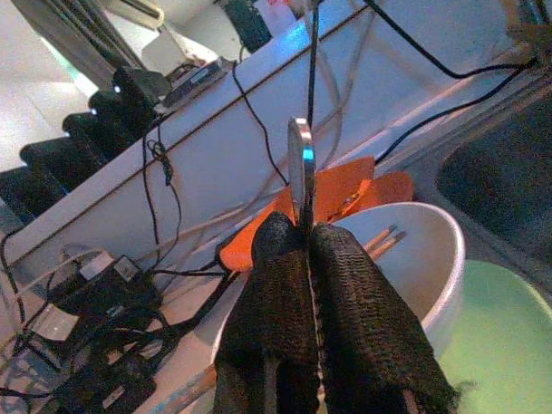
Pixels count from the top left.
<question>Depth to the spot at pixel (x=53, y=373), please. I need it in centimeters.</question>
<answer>61.6 cm</answer>
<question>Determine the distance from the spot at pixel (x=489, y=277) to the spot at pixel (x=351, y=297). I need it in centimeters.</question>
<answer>19.9 cm</answer>
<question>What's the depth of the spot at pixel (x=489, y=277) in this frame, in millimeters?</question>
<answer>223 mm</answer>
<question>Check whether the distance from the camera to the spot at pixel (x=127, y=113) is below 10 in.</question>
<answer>nope</answer>
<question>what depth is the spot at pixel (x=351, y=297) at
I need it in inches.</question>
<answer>2.6 in</answer>
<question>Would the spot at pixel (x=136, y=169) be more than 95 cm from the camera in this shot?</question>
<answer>nope</answer>
